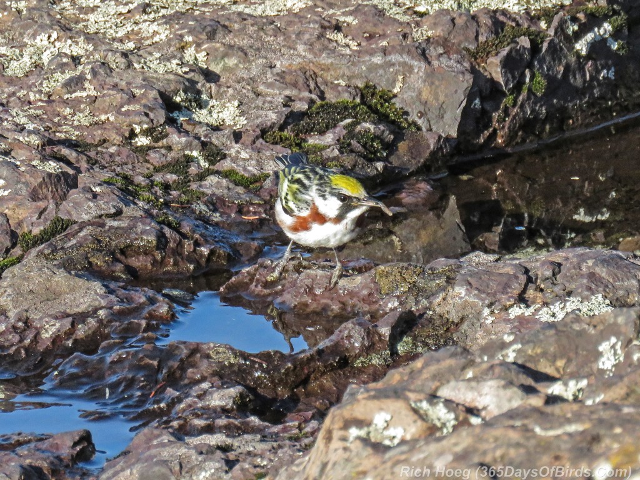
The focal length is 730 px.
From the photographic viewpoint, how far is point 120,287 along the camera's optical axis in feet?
23.5

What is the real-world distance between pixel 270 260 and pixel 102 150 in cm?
362

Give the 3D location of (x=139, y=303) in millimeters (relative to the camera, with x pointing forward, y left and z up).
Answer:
(6980, 1724, -604)

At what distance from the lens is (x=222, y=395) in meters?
5.23

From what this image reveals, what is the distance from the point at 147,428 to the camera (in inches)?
184

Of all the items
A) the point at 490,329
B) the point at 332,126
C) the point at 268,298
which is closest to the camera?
the point at 490,329

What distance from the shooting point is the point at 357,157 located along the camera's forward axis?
34.3 ft

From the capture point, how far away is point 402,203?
10242 millimetres

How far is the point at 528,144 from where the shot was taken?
12391mm

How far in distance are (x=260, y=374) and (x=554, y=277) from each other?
104 inches

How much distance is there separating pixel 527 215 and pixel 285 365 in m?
5.41

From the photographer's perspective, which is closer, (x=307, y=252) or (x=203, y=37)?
(x=307, y=252)

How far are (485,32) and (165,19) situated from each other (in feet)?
17.4

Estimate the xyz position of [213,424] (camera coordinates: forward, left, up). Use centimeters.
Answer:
(490, 71, -123)

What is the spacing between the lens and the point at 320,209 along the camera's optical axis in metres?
7.34

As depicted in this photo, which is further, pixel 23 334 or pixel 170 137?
pixel 170 137

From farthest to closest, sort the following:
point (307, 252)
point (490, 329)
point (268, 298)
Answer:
1. point (307, 252)
2. point (268, 298)
3. point (490, 329)

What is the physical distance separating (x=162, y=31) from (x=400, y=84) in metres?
4.01

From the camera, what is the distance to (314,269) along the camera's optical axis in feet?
24.2

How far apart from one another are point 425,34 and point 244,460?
30.5 feet

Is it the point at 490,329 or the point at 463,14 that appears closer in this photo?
the point at 490,329

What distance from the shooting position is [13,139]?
9.46m

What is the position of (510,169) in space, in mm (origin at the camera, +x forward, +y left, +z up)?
(11453, -2975, 1109)
